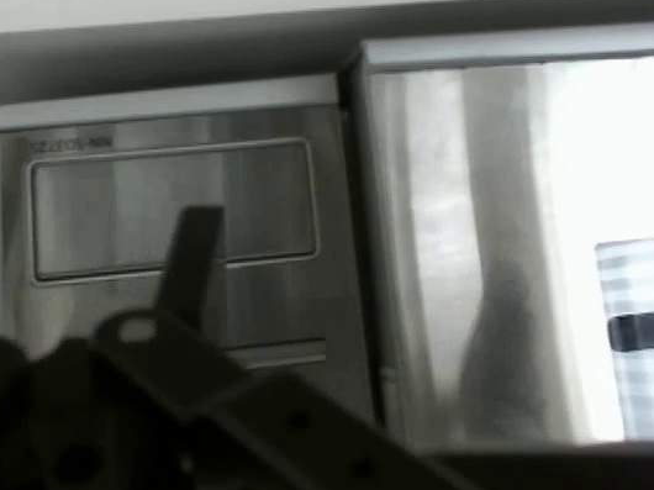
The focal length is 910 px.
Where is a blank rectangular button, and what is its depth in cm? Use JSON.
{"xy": [114, 201], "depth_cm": 21.9}
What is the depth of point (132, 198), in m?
0.219
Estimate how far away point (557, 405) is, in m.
0.211
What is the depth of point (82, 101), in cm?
22.3
